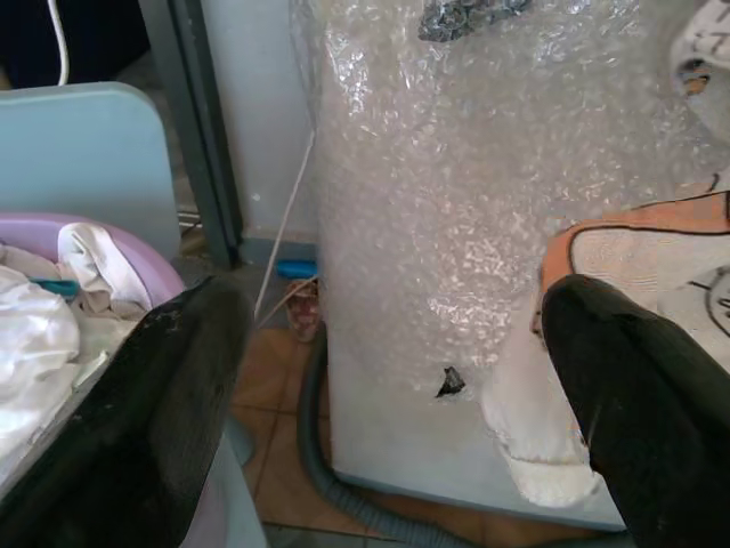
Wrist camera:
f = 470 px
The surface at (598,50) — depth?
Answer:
21.0 cm.
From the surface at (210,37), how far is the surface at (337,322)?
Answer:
65.5 cm.
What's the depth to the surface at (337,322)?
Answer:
41.0 cm.
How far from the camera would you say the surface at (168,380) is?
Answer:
6.4 cm.
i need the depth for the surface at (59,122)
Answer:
37.6 cm.
